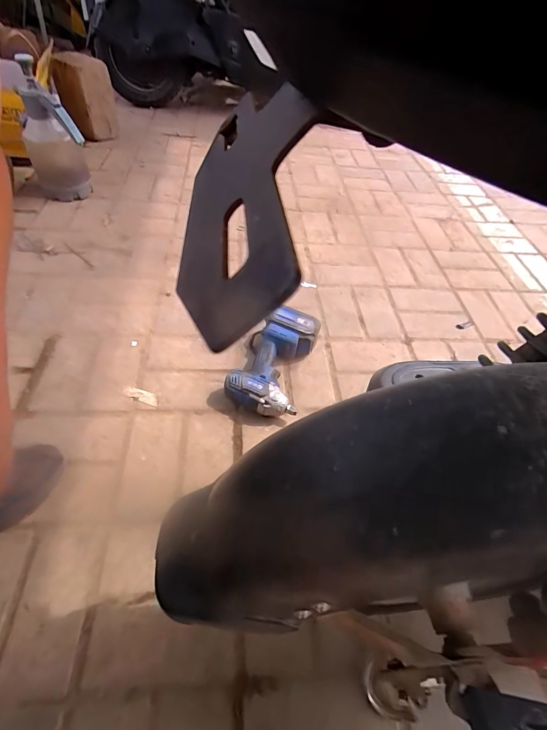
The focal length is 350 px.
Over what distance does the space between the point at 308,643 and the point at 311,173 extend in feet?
4.644

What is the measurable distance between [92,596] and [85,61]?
1.602 meters

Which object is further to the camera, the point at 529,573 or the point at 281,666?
the point at 281,666

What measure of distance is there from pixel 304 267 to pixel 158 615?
840 mm

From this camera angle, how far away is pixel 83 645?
0.451 m

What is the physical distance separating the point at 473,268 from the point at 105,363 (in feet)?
3.442

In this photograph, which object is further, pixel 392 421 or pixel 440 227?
pixel 440 227

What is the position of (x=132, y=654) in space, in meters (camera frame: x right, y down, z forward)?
(-0.178, 0.365, 0.447)

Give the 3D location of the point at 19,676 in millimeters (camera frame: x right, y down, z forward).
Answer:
(-307, 376, 429)

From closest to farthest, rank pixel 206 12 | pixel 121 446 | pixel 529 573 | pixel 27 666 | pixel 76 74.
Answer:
pixel 529 573, pixel 27 666, pixel 121 446, pixel 76 74, pixel 206 12

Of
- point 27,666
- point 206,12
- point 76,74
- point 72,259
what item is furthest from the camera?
point 206,12

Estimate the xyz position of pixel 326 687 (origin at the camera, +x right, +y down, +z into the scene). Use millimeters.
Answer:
(66, 403, 443)

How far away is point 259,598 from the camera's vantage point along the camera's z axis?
0.227 meters

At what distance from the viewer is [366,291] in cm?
94.6

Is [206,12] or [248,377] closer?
[248,377]

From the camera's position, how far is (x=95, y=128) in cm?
133.9

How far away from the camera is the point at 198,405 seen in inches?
27.35

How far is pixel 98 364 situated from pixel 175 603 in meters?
0.569

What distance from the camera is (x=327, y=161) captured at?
4.990 feet

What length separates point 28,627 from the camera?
0.459m

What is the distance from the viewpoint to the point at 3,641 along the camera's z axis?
447 mm

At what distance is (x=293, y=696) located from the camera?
0.437 meters

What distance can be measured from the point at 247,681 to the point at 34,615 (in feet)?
0.957
